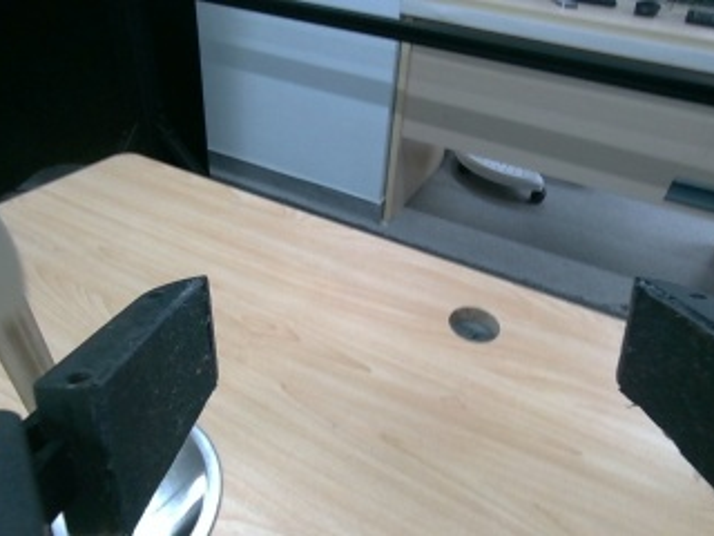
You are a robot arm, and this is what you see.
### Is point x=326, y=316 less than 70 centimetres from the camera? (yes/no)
yes

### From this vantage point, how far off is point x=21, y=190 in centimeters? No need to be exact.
about 159 centimetres

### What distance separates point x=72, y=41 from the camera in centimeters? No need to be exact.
about 157 centimetres

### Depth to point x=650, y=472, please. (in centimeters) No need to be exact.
about 35 centimetres

